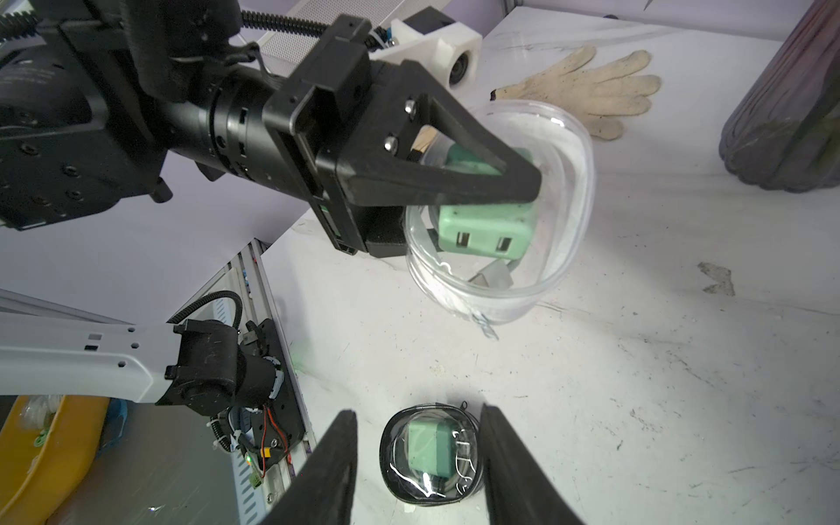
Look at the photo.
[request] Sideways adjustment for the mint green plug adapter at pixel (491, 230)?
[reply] Right by 3.1 cm.
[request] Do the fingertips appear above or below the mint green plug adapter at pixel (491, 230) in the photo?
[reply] Below.
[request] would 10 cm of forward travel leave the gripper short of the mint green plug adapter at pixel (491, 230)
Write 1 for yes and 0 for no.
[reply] 0
